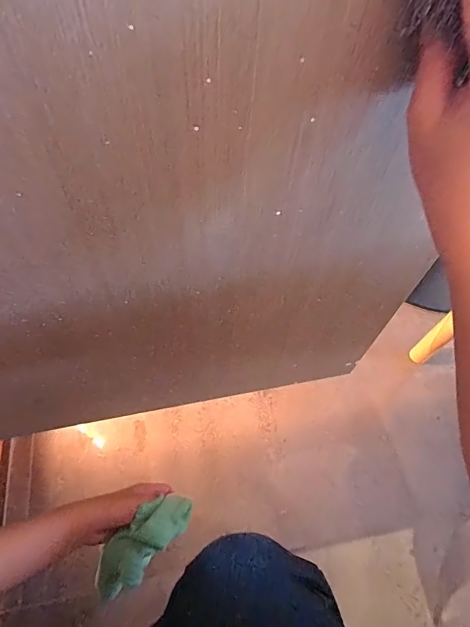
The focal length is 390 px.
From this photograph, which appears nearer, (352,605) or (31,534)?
(31,534)

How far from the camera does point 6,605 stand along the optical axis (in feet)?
2.04

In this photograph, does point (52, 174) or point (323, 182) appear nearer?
point (52, 174)

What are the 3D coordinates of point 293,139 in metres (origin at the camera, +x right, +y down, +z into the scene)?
(0.039, -0.116, 0.258)

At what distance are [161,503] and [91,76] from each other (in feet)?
1.54

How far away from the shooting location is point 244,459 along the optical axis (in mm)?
772

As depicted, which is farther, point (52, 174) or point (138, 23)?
point (52, 174)

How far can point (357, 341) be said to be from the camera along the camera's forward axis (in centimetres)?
58.7

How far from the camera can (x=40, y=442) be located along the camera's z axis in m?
0.75

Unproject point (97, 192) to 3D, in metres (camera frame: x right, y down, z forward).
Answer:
(-0.093, -0.081, 0.263)

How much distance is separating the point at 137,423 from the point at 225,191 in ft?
2.05

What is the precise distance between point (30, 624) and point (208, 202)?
0.74m

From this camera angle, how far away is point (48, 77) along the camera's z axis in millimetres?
195

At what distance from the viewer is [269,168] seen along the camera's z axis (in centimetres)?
27.6

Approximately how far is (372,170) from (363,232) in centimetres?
7.3

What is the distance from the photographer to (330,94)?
0.23 m

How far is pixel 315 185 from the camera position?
0.30 m

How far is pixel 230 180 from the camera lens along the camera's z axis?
0.901 feet

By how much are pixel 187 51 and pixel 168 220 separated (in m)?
0.12

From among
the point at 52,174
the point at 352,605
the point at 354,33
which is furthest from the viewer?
the point at 352,605

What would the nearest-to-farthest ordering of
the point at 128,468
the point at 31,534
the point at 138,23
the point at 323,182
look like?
1. the point at 138,23
2. the point at 323,182
3. the point at 31,534
4. the point at 128,468

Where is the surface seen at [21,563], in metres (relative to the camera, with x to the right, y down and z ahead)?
(-0.224, 0.262, 0.408)

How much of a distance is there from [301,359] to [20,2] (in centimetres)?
51.9
